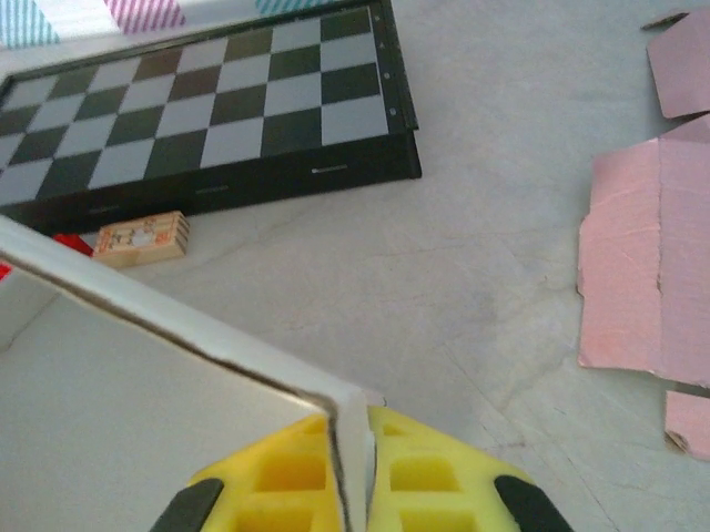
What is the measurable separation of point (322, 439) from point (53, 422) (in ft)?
0.759

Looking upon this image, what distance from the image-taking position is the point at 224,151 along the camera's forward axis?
0.278 m

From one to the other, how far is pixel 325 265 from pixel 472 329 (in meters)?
0.093

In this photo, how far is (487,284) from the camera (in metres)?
0.237

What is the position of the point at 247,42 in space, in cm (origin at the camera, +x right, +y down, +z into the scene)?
(-8.3, -18.3, 35.3)

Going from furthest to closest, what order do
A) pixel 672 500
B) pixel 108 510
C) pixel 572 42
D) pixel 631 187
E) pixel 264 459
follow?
pixel 572 42 → pixel 631 187 → pixel 108 510 → pixel 672 500 → pixel 264 459

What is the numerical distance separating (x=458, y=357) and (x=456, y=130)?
0.172 metres

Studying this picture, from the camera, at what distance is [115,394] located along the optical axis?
9.45 inches

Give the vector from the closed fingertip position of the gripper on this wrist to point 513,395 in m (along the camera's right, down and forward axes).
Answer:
(0.075, 0.025, 0.110)

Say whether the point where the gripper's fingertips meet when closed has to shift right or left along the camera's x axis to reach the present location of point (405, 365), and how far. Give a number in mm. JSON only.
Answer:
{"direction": "right", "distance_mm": 27}

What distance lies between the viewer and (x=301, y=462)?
71mm

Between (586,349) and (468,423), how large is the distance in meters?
0.067

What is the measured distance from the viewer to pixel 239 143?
0.919 ft

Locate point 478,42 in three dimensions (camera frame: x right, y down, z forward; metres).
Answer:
(0.109, -0.190, 0.364)

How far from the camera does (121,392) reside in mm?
240

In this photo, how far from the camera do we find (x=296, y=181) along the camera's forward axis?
28.6 cm

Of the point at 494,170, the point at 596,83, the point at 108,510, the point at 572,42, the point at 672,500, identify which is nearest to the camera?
the point at 672,500

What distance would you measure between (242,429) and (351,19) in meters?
0.310

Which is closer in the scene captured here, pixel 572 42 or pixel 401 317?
pixel 401 317

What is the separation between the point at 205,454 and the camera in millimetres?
213

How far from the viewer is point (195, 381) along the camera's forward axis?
0.772 ft

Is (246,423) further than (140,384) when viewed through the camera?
No

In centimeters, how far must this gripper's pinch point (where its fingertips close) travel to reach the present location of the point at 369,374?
13.0

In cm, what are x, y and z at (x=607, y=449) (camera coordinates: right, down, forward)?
(10.9, 7.7, 18.3)

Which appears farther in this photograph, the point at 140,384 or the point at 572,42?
the point at 572,42

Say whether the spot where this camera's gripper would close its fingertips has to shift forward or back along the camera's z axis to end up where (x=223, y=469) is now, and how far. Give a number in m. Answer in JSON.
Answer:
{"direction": "back", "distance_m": 0.026}

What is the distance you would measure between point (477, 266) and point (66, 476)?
24.2 cm
